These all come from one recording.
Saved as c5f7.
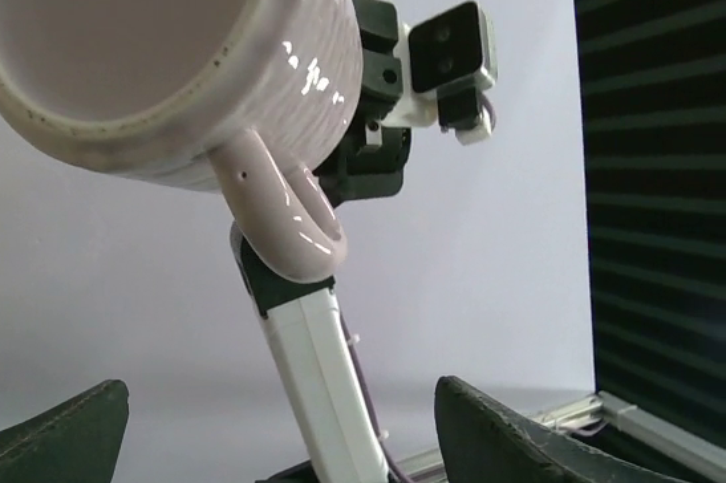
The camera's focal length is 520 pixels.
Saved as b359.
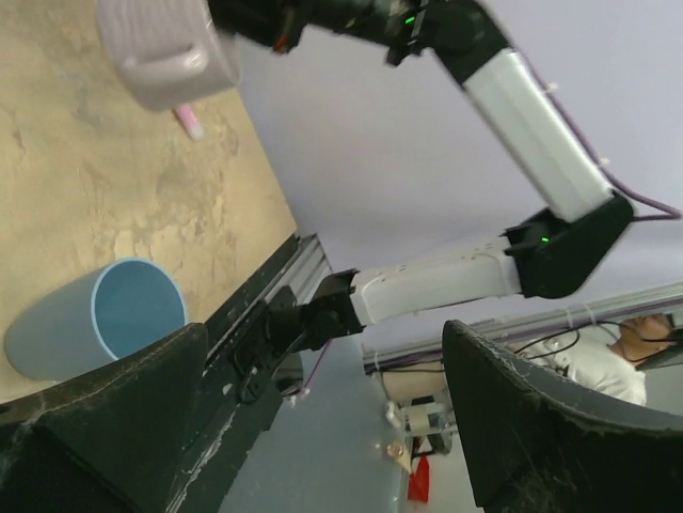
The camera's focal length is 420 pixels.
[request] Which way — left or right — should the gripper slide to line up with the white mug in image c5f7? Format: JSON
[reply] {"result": "left"}
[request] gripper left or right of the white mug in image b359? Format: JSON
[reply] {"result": "right"}
